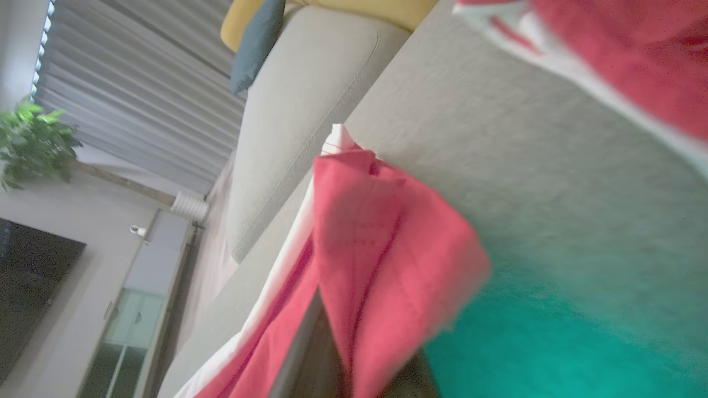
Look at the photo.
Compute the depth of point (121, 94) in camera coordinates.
2.971 m
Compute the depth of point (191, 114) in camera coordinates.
3.291 m
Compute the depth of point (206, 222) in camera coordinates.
3.052 m
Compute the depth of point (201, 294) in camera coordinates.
2.007 m
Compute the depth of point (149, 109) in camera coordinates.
3.135 m
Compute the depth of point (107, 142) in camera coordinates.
3.225 m
